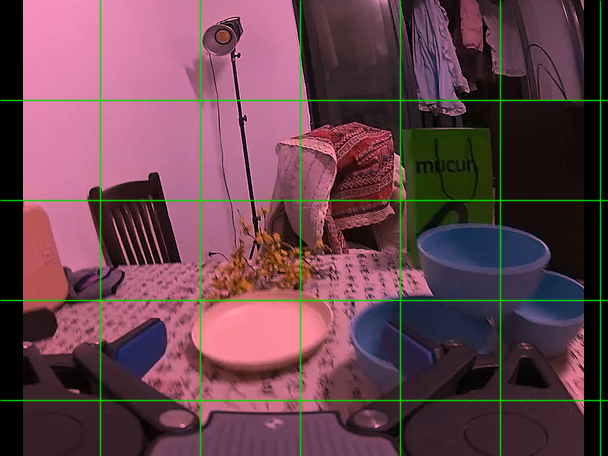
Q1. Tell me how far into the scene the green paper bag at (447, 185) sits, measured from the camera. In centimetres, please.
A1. 60.3

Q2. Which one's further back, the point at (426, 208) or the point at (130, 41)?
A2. point at (130, 41)

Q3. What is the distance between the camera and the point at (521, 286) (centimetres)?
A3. 26.2

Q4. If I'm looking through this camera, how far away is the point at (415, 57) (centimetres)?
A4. 243.0

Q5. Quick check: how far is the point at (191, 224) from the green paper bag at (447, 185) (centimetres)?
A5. 135.8

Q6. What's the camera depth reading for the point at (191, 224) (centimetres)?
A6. 165.0

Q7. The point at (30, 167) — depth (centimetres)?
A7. 67.2

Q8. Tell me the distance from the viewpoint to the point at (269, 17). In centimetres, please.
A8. 182.2

